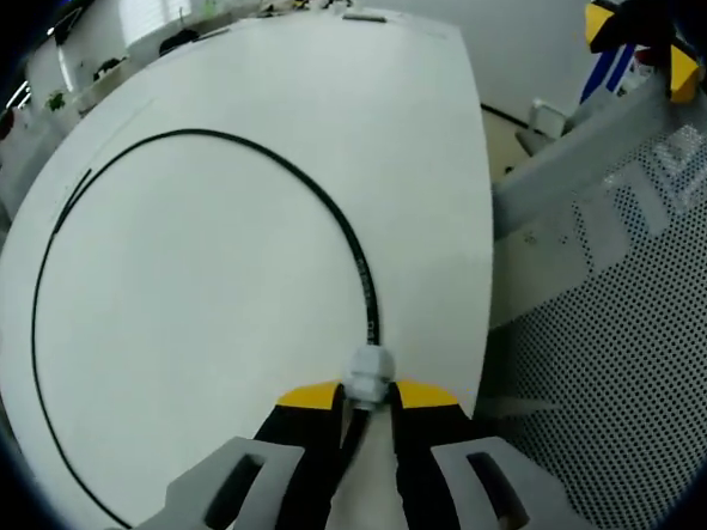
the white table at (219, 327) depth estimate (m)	0.129
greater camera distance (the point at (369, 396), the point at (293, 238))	point at (293, 238)
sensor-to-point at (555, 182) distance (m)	0.138
